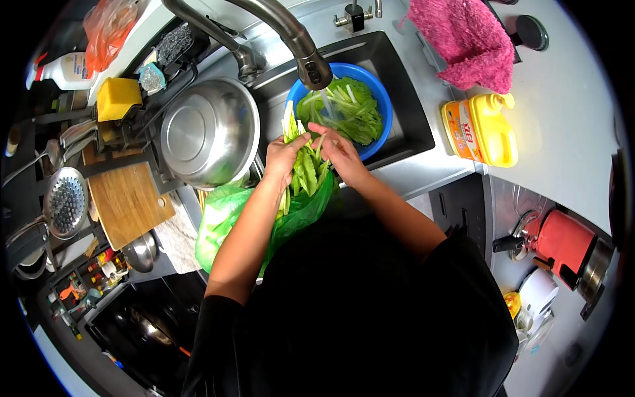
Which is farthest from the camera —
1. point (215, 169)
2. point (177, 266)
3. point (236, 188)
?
point (177, 266)

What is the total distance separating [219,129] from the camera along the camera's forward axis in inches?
16.01

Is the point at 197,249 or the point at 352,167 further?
the point at 197,249

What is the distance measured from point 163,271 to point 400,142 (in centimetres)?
113.7

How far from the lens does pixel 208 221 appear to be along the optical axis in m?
0.48

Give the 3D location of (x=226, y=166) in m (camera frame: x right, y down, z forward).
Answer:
(-0.225, -0.086, 0.484)

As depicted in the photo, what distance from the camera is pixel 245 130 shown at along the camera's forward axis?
0.50 m

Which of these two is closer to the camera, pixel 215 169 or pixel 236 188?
pixel 215 169

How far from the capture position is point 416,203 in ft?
4.37

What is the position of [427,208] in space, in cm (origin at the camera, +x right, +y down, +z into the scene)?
(81.6, 5.8, 131.2)

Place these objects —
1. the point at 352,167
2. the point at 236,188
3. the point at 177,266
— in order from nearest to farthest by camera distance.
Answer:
the point at 352,167 < the point at 236,188 < the point at 177,266

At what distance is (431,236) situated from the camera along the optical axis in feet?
1.06

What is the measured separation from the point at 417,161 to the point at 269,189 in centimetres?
37.7

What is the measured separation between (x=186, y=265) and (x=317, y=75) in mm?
780

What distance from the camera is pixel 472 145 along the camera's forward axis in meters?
0.33

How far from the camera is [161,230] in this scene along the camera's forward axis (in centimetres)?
63.1

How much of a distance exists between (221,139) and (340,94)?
38.7 cm

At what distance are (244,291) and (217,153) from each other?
0.31 meters

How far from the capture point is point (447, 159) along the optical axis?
469 millimetres

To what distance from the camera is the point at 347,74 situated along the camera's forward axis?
0.53 meters

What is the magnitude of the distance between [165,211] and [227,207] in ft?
0.76

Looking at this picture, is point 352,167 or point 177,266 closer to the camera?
point 352,167

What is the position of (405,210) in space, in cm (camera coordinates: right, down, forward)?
(17.7, 1.9, 37.0)
